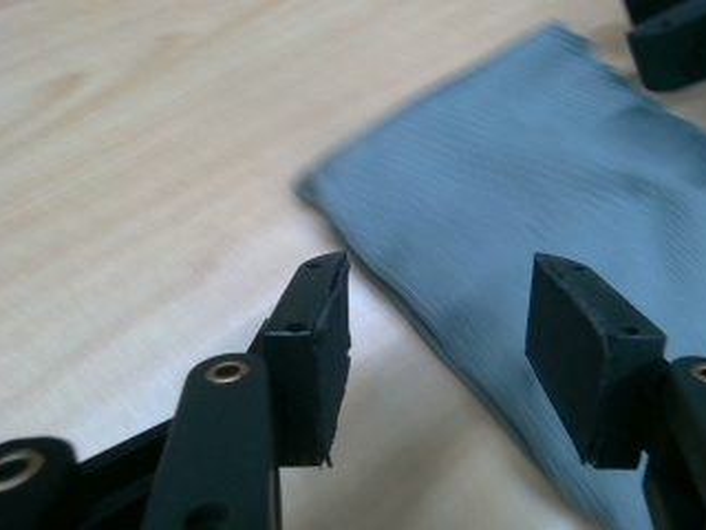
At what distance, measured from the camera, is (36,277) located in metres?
0.138

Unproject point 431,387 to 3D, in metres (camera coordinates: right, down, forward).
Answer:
(0.020, 0.031, 0.120)

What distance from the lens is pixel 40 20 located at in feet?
0.628

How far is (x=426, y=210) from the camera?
0.145 m

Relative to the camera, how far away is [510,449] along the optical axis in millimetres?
112

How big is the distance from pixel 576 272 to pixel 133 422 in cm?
10.5

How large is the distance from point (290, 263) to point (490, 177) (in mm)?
69

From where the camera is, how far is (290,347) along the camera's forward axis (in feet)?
0.235

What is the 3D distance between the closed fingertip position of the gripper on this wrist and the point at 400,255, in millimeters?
28

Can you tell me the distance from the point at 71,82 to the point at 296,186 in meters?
0.093

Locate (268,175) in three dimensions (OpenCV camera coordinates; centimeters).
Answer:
(-2.6, -2.8, 15.3)

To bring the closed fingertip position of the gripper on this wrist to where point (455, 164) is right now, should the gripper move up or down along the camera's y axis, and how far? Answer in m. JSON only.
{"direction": "up", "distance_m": 0.040}

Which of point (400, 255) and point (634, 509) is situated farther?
point (400, 255)

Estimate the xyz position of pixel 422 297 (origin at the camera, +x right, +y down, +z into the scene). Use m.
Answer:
(0.019, 0.009, 0.131)

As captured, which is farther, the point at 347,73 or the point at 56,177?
the point at 347,73

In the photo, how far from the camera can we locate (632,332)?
67 millimetres

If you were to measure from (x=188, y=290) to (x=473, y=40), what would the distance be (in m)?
0.140

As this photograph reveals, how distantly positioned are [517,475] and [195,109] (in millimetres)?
150

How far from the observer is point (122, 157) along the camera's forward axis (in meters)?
0.158

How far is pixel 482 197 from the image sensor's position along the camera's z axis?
147mm

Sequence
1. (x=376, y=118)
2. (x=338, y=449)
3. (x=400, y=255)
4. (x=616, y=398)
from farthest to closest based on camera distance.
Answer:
(x=376, y=118) → (x=400, y=255) → (x=338, y=449) → (x=616, y=398)

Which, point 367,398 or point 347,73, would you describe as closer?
point 367,398

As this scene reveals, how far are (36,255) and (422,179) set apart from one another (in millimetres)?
114

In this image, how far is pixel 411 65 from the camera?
17.7cm

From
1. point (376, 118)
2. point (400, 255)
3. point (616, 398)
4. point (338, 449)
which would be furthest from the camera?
point (376, 118)

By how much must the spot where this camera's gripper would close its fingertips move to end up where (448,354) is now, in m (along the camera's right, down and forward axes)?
(0.006, 0.016, 0.011)

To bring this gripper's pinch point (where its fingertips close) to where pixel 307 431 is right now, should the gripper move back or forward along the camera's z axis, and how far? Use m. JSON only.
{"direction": "back", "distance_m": 0.038}
